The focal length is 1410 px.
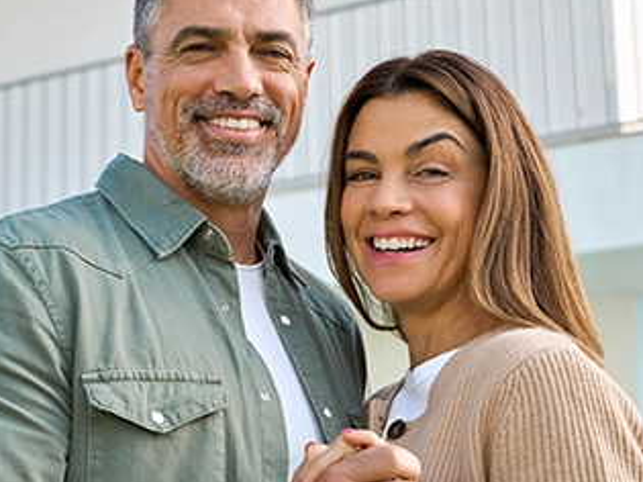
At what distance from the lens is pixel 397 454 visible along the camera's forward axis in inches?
60.1

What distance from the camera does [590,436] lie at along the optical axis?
1.65m

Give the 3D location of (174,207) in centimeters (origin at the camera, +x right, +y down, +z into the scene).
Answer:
(-21, -5, 201)

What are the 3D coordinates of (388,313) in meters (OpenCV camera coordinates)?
(0.11, 0.12, 2.33)

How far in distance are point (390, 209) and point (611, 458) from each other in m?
0.48

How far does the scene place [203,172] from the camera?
2047 mm

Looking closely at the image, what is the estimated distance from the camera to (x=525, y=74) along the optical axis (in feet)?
25.2

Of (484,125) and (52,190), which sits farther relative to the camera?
(52,190)

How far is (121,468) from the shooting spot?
172 cm

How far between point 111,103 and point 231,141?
724cm

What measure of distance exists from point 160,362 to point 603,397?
0.55 metres

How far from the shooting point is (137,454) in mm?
1733

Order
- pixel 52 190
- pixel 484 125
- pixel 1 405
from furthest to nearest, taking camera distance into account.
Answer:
pixel 52 190
pixel 484 125
pixel 1 405

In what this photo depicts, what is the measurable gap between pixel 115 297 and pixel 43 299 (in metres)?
0.12

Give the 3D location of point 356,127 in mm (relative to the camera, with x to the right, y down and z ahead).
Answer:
(49, -162, 2039)

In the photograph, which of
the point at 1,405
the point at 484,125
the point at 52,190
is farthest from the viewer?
the point at 52,190

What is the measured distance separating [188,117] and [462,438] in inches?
24.8

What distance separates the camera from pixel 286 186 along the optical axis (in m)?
6.86

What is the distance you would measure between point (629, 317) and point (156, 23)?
5.48 m

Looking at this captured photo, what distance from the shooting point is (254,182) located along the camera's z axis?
208cm

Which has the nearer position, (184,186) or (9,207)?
(184,186)

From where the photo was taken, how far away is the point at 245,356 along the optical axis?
1932 millimetres
